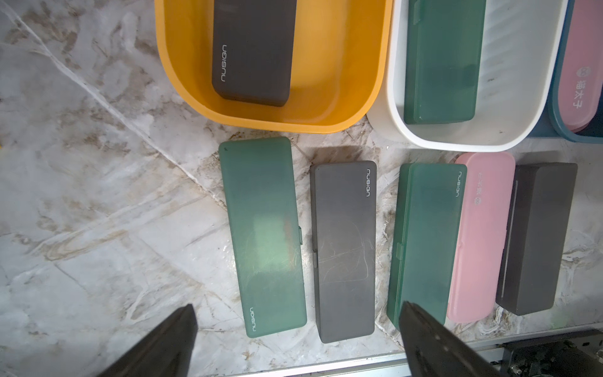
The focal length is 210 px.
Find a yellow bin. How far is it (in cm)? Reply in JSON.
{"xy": [342, 29], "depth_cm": 21.2}
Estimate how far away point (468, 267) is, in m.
0.271
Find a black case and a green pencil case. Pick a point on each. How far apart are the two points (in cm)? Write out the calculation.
Black case: pixel (543, 185), depth ~ 26.2 cm
Green pencil case: pixel (256, 162), depth ~ 20.1 cm
Gap in the image plane ~ 34.5 cm
Depth gap = 26.2 - 20.1 = 6.1 cm
Distance = sqrt(gap in the image plane**2 + depth gap**2) = sqrt(34.5**2 + 6.1**2) = 35.0 cm
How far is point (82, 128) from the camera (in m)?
0.192
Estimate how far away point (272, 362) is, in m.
0.266
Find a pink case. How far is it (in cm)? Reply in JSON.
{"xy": [491, 168], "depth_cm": 25.2}
